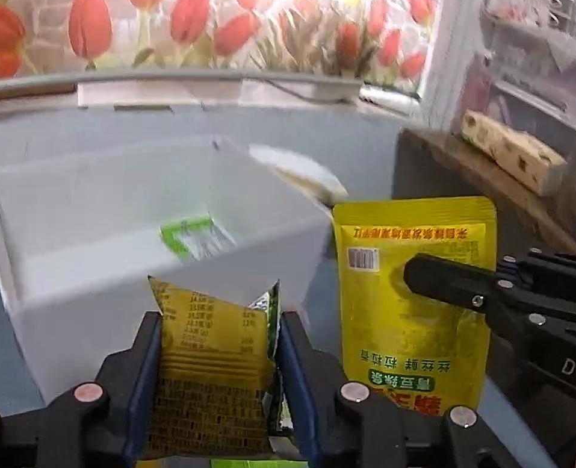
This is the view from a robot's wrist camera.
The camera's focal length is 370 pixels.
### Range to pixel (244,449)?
Around 10.0cm.

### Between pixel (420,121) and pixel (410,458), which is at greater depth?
Pixel (420,121).

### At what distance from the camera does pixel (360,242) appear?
Around 19.0cm.

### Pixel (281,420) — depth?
Around 10.5cm.

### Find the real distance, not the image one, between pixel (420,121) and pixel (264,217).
Around 59.8cm.

